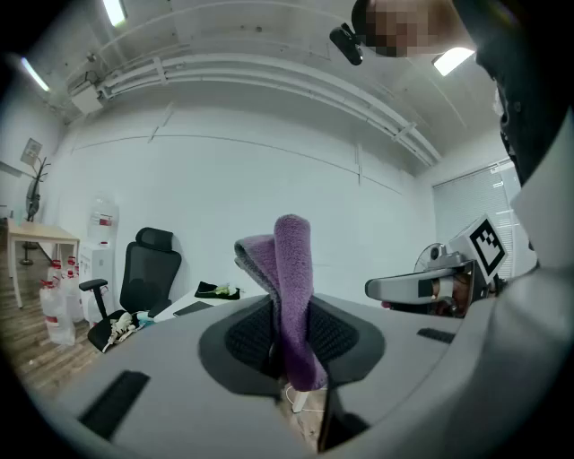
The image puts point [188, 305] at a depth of 63 centimetres.
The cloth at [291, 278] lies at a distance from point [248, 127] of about 165 centimetres.
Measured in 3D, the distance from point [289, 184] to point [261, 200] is 31 centimetres.
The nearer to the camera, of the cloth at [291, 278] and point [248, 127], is the cloth at [291, 278].
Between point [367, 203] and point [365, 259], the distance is 66 centimetres.
